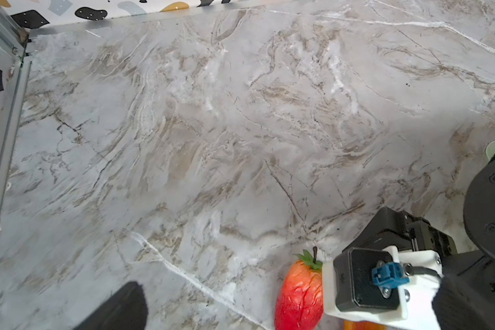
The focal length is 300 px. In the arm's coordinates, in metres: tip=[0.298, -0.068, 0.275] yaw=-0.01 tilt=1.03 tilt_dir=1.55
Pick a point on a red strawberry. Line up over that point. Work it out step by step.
Red strawberry: pixel (300, 298)
Going straight down, the gripper lands at: (279, 321)
Error right in the picture ≈ 0.020 m
Error up in the picture ≈ 0.017 m
Picture right, in the arm's axes = (cos(yaw), sin(yaw)) = (cos(-0.01), sin(-0.01)) = (1.000, -0.010)
Picture up, in the arm's axes = (-sin(yaw), cos(yaw)) = (0.010, 1.000)
Move = error right * picture right + error up * picture up = 0.020 * (1.000, -0.010) + 0.017 * (0.010, 1.000) = (0.020, 0.017) m
Goal = tip + move = (0.298, -0.068) + (0.020, 0.017) = (0.318, -0.051) m
Distance to move = sqrt(0.020^2 + 0.017^2) = 0.026 m
Lined up before the move (within 0.02 m)? 0.026 >= 0.02, so no
